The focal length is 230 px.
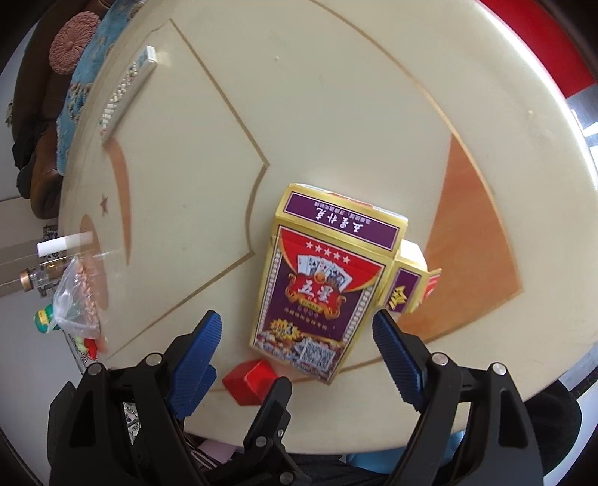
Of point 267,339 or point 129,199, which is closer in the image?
point 267,339

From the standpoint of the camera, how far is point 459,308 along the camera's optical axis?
10.4 centimetres

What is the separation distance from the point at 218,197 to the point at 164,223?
0.074 m

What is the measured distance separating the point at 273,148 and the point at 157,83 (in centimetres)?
18.0

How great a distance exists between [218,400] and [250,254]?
0.639 feet

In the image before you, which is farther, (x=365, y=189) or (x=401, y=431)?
(x=401, y=431)

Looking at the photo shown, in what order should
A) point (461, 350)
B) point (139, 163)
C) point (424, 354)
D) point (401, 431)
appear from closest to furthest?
point (424, 354)
point (461, 350)
point (401, 431)
point (139, 163)

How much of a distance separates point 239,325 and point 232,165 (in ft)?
0.389

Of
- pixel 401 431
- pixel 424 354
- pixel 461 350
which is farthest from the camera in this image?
pixel 401 431

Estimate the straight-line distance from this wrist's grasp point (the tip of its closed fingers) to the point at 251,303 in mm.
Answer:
45

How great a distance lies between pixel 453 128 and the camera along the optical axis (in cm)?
8.6

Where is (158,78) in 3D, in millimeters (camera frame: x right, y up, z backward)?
(-148, 186, -159)

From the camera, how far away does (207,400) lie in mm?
231

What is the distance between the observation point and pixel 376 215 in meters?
0.097

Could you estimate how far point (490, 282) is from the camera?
9.4cm

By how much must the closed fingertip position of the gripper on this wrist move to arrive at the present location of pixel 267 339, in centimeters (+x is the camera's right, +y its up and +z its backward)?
(-1.9, -1.7, -0.5)

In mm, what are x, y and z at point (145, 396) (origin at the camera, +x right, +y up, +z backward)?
(-49, -47, -52)

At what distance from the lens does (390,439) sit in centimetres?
14.1

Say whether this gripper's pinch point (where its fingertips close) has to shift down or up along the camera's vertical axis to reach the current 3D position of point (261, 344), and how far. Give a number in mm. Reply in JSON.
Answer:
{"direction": "down", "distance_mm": 22}

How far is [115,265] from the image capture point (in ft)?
0.847

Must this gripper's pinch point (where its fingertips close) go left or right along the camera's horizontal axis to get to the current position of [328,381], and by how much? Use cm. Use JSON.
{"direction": "right", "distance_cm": 1.9}

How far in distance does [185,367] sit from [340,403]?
0.134 m

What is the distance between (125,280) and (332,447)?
0.325 meters

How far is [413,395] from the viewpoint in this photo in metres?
0.065

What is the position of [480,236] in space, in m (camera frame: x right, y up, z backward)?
(0.098, 0.008, -0.093)

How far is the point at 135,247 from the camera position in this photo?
21.7cm

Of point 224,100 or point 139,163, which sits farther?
point 139,163
